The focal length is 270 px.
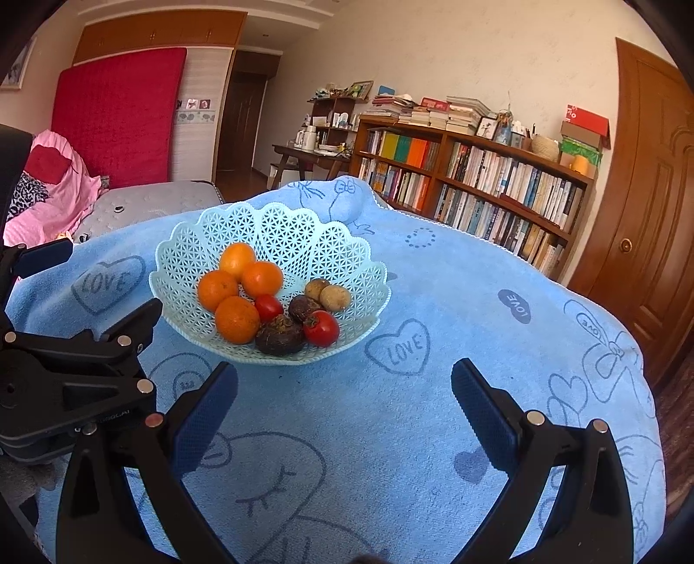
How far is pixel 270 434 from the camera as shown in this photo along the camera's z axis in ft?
0.501

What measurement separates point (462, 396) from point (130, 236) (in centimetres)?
32.1

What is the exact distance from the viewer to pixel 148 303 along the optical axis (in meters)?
0.121

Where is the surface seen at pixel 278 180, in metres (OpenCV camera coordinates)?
(-0.765, -1.223, 2.860)

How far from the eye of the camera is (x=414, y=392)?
0.676ft

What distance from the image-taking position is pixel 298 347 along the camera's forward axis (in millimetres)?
203

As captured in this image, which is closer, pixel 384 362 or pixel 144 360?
pixel 144 360

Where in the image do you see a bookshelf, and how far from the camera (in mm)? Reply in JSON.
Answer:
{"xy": [477, 182], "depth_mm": 1191}

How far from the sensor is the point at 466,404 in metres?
0.093

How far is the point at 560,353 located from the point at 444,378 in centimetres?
20.7

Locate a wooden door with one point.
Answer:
(651, 217)

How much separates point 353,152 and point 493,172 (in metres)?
1.126

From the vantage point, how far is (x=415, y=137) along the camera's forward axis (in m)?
1.506

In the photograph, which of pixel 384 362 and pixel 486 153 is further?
pixel 486 153

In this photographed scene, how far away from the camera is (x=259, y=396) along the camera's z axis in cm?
17.6

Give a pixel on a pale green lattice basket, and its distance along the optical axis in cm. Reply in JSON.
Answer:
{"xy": [304, 234], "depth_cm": 31.5}

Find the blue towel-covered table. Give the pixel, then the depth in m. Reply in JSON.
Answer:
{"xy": [391, 434], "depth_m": 0.170}

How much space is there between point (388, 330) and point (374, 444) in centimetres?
12.3

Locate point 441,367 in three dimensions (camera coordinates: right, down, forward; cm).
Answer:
(9.2, 7.7, 23.4)

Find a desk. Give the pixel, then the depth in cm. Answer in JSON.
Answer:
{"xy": [308, 156], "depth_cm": 201.8}

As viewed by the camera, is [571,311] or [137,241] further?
[571,311]

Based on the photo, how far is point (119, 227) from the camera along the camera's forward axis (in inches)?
40.62
